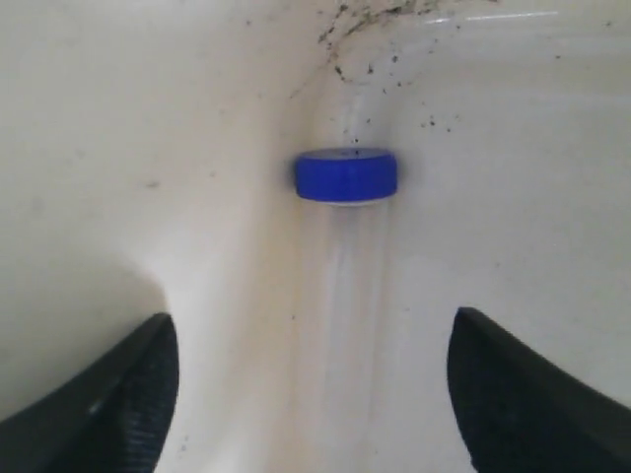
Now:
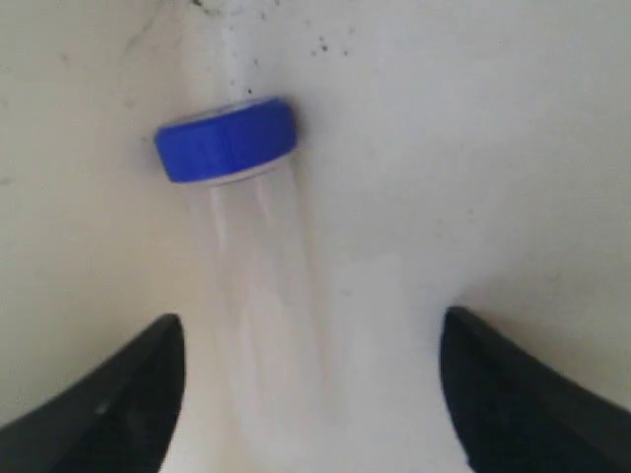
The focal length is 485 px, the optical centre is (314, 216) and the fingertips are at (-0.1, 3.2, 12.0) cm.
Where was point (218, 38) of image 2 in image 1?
[344, 99]
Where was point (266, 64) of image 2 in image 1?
[376, 124]
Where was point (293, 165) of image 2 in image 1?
[390, 204]
